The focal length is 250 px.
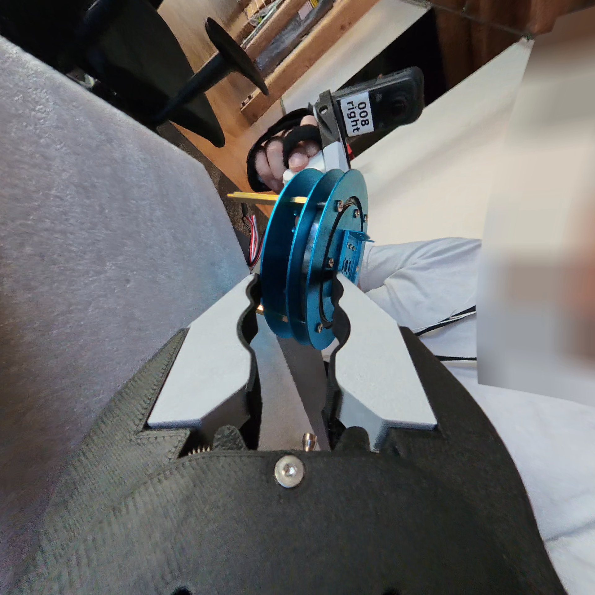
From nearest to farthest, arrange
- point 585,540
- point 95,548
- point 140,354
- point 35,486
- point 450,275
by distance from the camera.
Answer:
point 95,548 < point 35,486 < point 140,354 < point 585,540 < point 450,275

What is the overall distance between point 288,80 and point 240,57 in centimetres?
274.2

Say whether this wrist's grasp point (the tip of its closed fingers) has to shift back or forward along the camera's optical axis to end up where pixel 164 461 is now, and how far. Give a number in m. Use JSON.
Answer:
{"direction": "back", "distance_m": 0.097}

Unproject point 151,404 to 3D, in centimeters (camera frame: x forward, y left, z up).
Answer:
(6.7, 3.9, -2.9)

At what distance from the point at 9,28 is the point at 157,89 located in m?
0.42

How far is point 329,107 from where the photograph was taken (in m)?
0.21

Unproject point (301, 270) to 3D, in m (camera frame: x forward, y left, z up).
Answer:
(0.130, -0.002, 0.014)

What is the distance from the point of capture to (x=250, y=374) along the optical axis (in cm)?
7.5

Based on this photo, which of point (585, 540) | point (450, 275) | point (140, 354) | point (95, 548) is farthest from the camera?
point (450, 275)

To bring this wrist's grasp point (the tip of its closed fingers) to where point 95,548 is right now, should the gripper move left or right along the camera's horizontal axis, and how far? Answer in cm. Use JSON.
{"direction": "left", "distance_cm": 3.3}

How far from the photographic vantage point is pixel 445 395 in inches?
2.70

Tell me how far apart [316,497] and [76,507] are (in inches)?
1.85

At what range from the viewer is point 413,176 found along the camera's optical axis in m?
2.86

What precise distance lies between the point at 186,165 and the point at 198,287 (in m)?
0.12

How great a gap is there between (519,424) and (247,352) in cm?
32.3

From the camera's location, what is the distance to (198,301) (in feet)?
0.52

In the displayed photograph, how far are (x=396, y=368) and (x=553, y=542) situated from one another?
30.9 cm

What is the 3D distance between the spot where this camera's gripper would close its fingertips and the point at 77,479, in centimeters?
12.2

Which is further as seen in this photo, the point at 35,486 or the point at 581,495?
the point at 581,495

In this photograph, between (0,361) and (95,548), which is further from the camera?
(0,361)

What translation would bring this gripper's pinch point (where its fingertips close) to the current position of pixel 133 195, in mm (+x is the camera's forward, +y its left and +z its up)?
(-3, 98, 47)

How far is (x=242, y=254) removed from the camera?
22.6 cm

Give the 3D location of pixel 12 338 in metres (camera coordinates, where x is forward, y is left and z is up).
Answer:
(0.083, 0.095, -0.014)

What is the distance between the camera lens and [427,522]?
0.04 m

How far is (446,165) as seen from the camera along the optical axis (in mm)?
2654

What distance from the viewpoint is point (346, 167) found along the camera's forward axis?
206 millimetres

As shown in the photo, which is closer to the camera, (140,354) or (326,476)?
(326,476)
